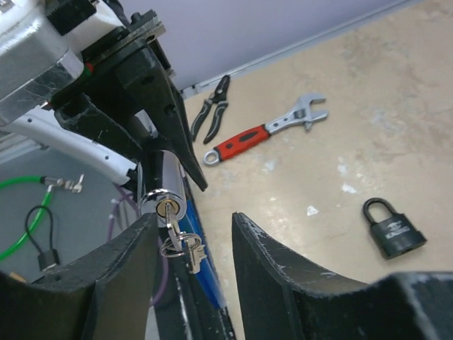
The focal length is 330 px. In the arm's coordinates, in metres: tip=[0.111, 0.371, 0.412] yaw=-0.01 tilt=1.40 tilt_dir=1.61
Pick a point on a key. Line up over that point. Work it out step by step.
Key: pixel (173, 221)
Where the gripper would land: (270, 326)
Gap right in the image ≈ -0.013 m
Gap up in the image ≈ 0.006 m
Image right, in the arm's axes = (cos(yaw), sin(yaw)) = (cos(-0.01), sin(-0.01)) = (1.000, -0.010)
Image up, in the arm's axes = (-sin(yaw), cos(yaw)) = (0.010, 1.000)
Move = gap right · image right + gap up · image up = -0.013 · (1.000, -0.010) + 0.006 · (0.010, 1.000) = (-0.013, 0.006) m
Goal = tip + move = (0.111, 0.371) + (-0.013, 0.006) = (0.098, 0.377) m
Distance to move = √((-0.013)² + 0.006²) = 0.014 m
Lined up already (within 0.02 m)? 0.014 < 0.02, so yes
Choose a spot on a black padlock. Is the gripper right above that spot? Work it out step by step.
Black padlock: pixel (394, 231)
Where the gripper would land: (270, 326)
Gap right in the image ≈ 0.190 m
Gap up in the image ≈ 0.110 m
Image right, in the arm's axes = (cos(yaw), sin(yaw)) = (cos(-0.01), sin(-0.01)) = (1.000, -0.010)
Image up, in the arm's axes = (-sin(yaw), cos(yaw)) = (0.010, 1.000)
Move = gap right · image right + gap up · image up = 0.190 · (1.000, -0.010) + 0.110 · (0.010, 1.000) = (0.191, 0.108) m
Goal = tip + move = (0.111, 0.371) + (0.191, 0.108) = (0.302, 0.479) m
Distance to move = √(0.191² + 0.108²) = 0.219 m
Lined up (within 0.02 m)? 0.219 ≥ 0.02, so no
